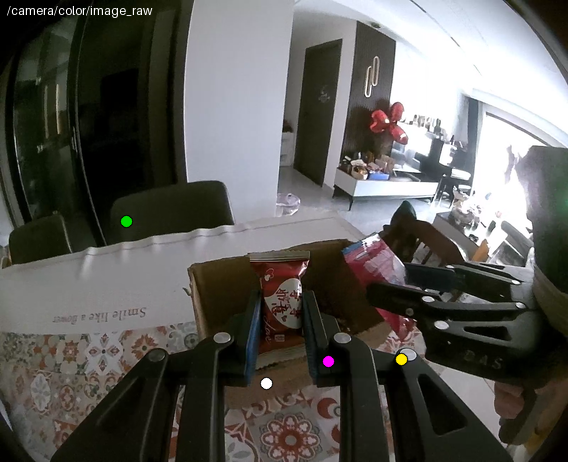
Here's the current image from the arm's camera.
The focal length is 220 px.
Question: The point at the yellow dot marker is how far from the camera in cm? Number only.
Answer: 6.1

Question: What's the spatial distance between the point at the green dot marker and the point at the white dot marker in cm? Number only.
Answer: 56.1

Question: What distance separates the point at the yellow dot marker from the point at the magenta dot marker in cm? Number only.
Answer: 2.7

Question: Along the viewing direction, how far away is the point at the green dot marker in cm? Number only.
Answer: 49.8

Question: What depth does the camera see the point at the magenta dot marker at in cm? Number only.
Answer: 6.8

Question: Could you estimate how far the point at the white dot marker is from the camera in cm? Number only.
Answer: 18.1

